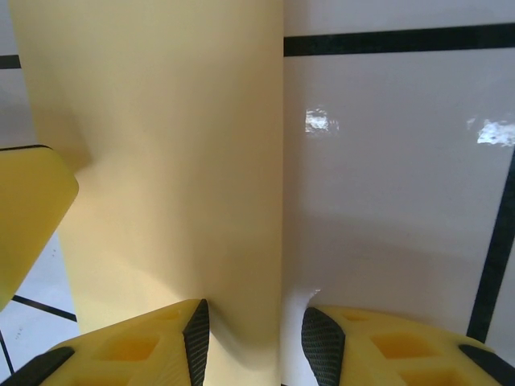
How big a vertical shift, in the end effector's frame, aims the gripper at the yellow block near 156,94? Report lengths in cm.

6.0 up

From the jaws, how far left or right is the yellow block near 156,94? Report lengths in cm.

2.6 left

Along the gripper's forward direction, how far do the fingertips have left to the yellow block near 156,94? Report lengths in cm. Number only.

1.0

